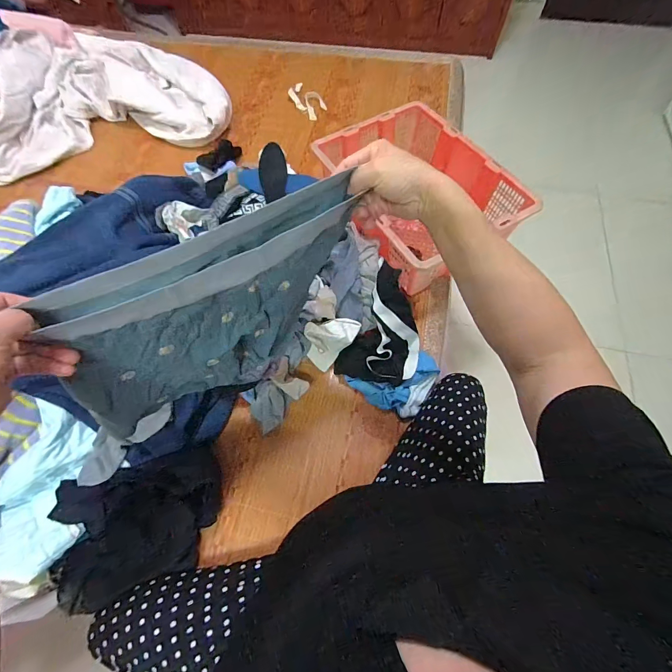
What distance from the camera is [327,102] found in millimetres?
1171

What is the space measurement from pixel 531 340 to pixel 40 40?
180.3 centimetres

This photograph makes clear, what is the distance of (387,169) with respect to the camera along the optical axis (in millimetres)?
347

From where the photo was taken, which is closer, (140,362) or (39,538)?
(140,362)

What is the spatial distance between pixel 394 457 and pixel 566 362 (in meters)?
0.390

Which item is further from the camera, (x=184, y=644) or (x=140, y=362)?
(x=184, y=644)

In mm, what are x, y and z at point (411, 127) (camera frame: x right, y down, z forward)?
(211, -581, 949)

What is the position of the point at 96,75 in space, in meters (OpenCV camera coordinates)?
(-0.795, -0.863, 1.112)

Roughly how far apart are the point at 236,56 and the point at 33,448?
1.462 meters

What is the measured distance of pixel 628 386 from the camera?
1.211 meters

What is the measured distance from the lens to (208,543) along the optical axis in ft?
1.940

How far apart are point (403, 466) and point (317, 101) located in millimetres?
1167

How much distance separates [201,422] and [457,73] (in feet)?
4.642

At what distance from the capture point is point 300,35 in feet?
6.397

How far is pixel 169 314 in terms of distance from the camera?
1.142ft

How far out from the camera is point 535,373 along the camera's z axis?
0.332 m

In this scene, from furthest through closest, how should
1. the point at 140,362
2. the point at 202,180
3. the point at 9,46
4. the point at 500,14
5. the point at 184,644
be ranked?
the point at 500,14, the point at 9,46, the point at 202,180, the point at 184,644, the point at 140,362

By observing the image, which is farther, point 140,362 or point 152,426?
point 152,426

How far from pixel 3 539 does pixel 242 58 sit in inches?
62.03

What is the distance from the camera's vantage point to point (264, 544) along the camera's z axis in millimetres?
607

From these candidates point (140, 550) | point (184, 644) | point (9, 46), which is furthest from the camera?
point (9, 46)

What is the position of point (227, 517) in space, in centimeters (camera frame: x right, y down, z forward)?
(-20.2, 33.8, 61.6)

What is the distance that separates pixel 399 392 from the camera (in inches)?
27.14
